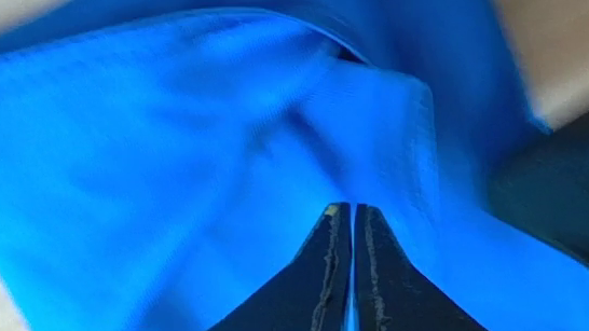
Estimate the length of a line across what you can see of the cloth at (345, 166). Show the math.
Physical size ≈ 14.0 cm
Endpoints: (15, 301), (525, 93)
Apparent size = √((525 - 15)² + (301 - 93)²) = 551 px
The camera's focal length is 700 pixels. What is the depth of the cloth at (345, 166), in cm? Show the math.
Distance from the camera = focal length × physical size / apparent size = 700 × 14.0 / 551 = 17.8 cm
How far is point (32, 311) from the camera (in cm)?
17.3
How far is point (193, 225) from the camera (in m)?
0.173
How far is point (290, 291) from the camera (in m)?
0.097
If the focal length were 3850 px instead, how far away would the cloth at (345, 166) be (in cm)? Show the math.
Distance from the camera = focal length × physical size / apparent size = 3850 × 14.0 / 551 = 97.8 cm
